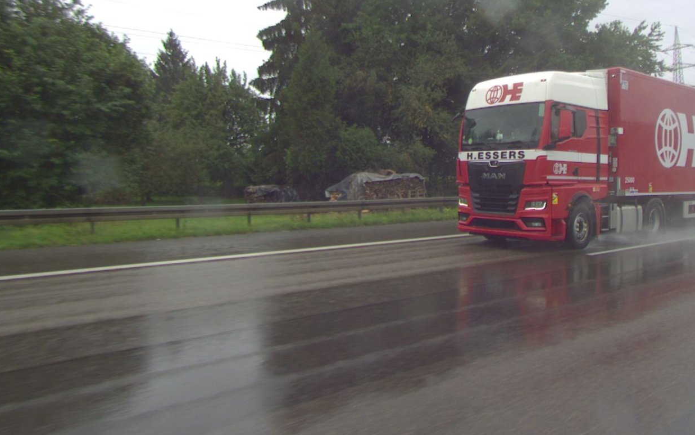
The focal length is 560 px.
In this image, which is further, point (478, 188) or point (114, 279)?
point (478, 188)

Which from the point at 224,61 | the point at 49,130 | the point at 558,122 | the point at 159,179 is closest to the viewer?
the point at 558,122

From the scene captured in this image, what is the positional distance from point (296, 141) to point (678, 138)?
20.6 meters

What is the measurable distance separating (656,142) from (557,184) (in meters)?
4.26

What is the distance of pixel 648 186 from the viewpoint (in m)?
13.4

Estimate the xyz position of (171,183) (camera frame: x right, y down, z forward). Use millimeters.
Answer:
(-11248, -2121, 36334)

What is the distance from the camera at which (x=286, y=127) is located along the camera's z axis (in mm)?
36908

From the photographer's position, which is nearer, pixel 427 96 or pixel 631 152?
pixel 631 152

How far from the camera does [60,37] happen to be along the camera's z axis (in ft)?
55.3

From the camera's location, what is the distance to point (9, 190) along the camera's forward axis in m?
16.3

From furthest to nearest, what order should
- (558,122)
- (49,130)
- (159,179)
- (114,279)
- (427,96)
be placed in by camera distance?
(159,179), (427,96), (49,130), (558,122), (114,279)

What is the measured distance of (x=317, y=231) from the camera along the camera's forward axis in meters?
15.2

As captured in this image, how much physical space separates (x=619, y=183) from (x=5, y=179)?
16.3m

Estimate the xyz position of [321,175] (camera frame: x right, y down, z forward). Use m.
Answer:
(-1.51, -2.47, 33.97)

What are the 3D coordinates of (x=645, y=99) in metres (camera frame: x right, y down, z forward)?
(7.28, -2.76, 13.08)

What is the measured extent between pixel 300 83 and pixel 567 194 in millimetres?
22432

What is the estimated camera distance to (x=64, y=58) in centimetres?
1703

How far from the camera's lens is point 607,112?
40.2ft

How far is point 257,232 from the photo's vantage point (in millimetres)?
15102

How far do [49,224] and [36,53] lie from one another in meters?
6.45

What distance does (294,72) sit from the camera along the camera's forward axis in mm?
30910

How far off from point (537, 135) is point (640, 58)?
2790 centimetres

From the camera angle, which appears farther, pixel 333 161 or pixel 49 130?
pixel 333 161
